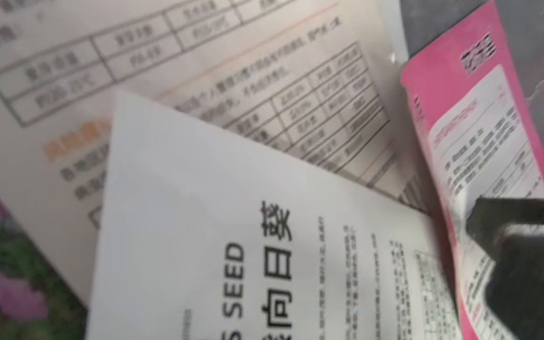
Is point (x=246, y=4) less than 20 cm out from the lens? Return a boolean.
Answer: True
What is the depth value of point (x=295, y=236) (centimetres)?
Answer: 10.6 cm.
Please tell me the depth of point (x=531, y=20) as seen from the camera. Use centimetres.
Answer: 20.4 cm.
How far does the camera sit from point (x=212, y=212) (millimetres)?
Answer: 95 mm.
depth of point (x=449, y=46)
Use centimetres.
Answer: 16.5 cm.
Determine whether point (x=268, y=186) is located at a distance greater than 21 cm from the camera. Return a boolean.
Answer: False
